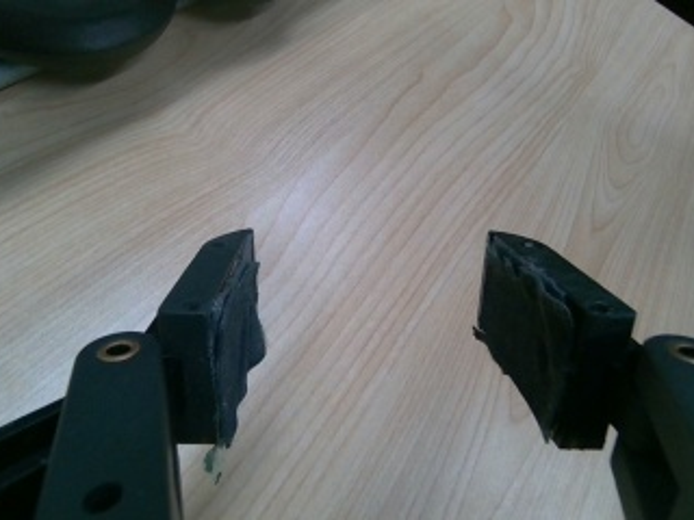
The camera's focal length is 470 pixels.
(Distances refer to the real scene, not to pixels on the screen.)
How far does point 252,373 sit from point 365,144?
Answer: 128 millimetres
How far does point 389,243 sit from point 3,352?
Answer: 145 millimetres
How far does point 467,42 sit from point 610,232?
Answer: 153 millimetres
Is point 389,243 less than 100 millimetres out from the lens? Yes or no?
Answer: no
How far does the camera sit from point 3,352?
Answer: 134 millimetres
How far is point 467,42 beyond point 428,180 as seen from the camera?
Answer: 80 millimetres
Am I right that point 252,373 is closer to the camera than point 610,232, or not? Yes or no?
Answer: yes
